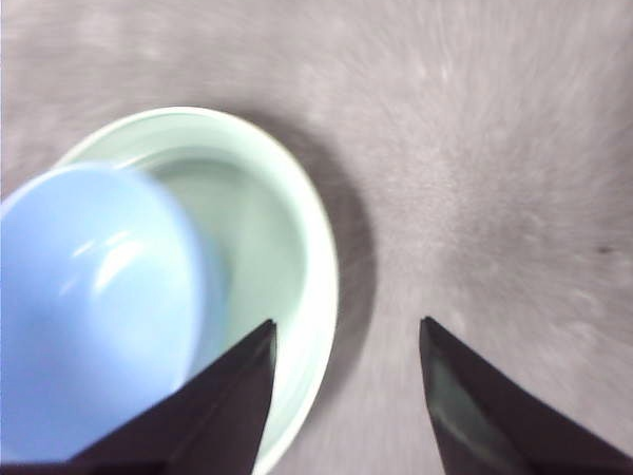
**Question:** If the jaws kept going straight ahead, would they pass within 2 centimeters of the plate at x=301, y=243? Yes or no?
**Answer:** no

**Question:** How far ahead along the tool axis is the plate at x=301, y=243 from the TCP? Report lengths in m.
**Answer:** About 0.110 meters, forward only.

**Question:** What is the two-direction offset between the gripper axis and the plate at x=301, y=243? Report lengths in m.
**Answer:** Shift 0.023 meters left and 0.023 meters down.

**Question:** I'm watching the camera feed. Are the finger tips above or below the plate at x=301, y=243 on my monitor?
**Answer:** In the photo, the finger tips are below the plate at x=301, y=243.

